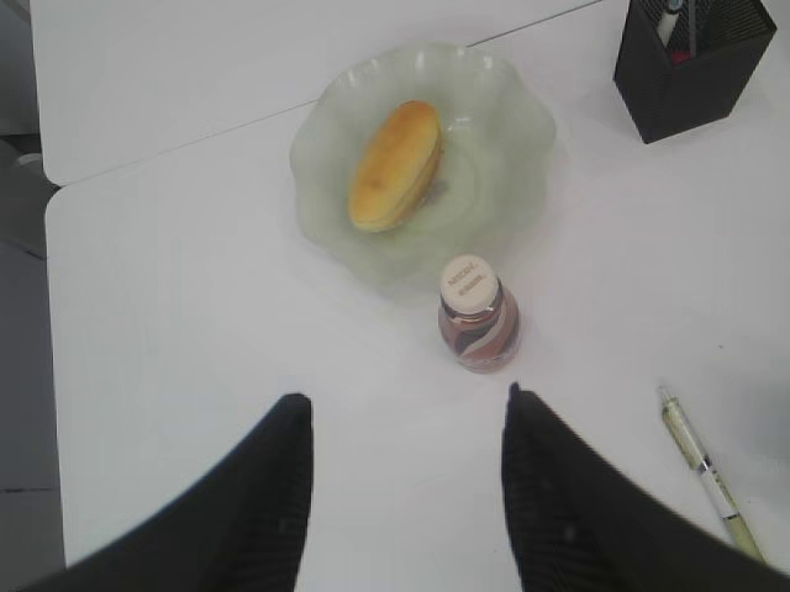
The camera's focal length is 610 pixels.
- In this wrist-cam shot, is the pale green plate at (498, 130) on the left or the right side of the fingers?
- Right.
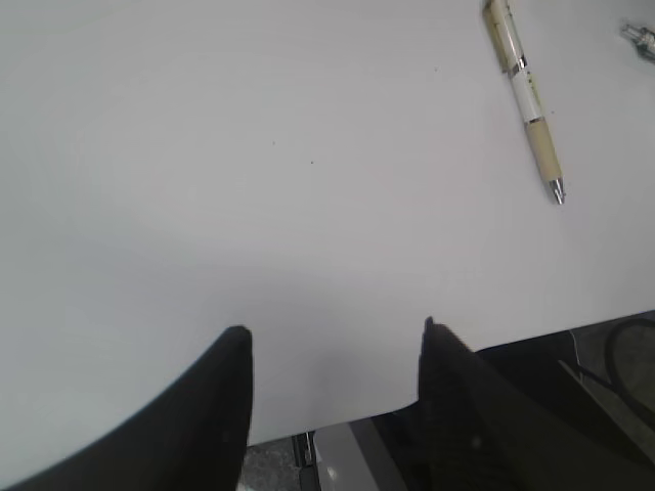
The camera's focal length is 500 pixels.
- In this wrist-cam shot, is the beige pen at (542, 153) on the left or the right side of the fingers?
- Right.
